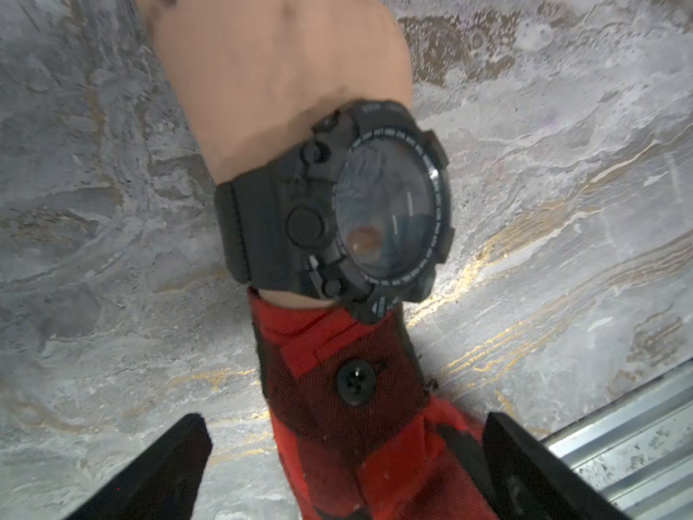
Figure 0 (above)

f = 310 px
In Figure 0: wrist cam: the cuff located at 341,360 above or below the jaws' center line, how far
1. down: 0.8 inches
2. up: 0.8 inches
2
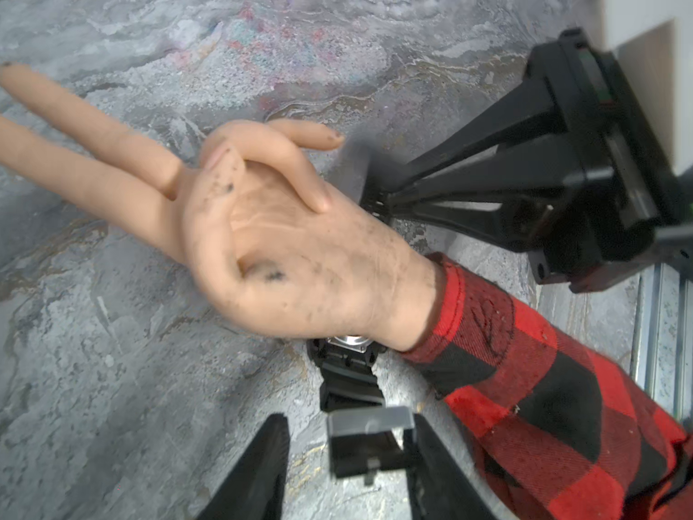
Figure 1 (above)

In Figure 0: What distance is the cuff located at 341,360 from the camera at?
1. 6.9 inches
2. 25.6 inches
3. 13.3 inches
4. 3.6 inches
4
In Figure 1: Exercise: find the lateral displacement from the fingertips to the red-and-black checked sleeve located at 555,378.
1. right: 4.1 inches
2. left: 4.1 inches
1
